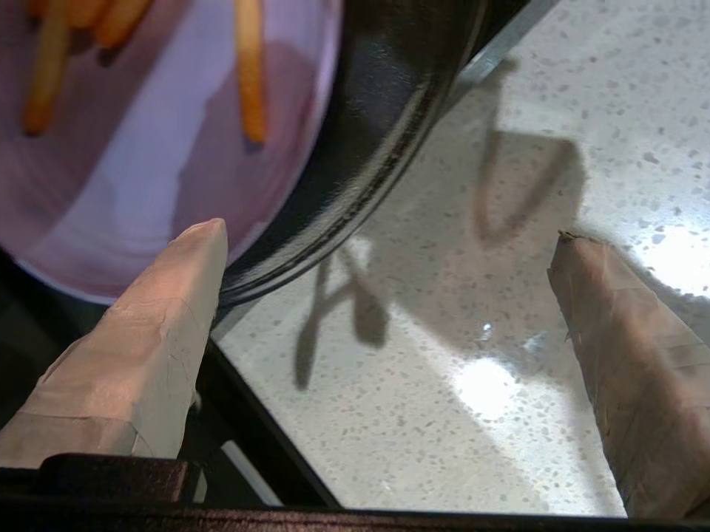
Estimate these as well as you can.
**Question:** Depth to the surface at (570, 49), please. Use mm.
**Answer:** 187

**Question:** What's the range from the camera to the surface at (487, 402)? Use mm.
**Answer:** 239

**Question:** Find the depth of the surface at (526, 43). Use mm.
**Answer:** 192

